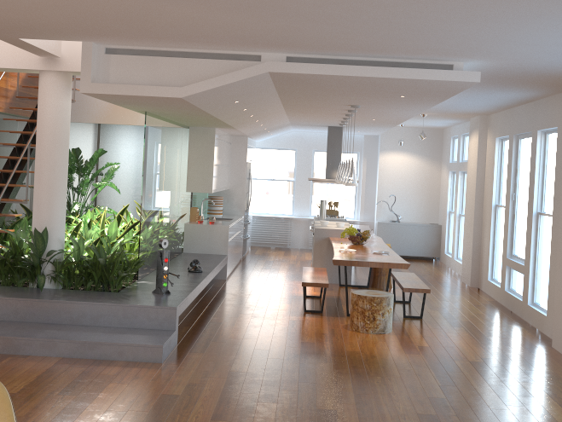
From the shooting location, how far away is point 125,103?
7.44 meters

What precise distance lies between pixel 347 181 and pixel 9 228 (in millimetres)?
4010

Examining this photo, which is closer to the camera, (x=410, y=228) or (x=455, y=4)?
(x=455, y=4)

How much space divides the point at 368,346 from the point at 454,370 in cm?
101

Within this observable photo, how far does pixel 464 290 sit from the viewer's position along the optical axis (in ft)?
37.9

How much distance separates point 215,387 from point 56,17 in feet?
9.83

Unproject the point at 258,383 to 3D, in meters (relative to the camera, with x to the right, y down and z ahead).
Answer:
(-0.17, 1.36, 6.04)

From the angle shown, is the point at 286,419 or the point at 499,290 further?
the point at 499,290

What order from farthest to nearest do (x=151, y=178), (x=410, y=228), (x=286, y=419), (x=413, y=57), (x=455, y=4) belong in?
1. (x=410, y=228)
2. (x=151, y=178)
3. (x=413, y=57)
4. (x=286, y=419)
5. (x=455, y=4)

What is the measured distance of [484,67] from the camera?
265 inches

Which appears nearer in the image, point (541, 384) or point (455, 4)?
point (455, 4)

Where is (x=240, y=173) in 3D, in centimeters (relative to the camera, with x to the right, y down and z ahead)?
(-73, -69, 1382)

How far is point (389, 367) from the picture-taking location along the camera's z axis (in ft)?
22.0

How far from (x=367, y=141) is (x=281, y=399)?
36.3ft

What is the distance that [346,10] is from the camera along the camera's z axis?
4.65m

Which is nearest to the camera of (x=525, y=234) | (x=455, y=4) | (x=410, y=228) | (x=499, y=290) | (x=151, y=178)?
(x=455, y=4)

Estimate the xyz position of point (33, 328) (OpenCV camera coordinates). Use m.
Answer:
(-2.22, 1.06, 6.88)

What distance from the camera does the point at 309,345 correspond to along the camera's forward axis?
292 inches

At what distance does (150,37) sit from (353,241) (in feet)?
17.0

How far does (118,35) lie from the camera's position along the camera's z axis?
19.8 feet

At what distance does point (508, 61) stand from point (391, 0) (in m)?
2.39

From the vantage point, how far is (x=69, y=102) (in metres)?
7.79

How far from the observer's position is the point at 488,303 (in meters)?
10.5
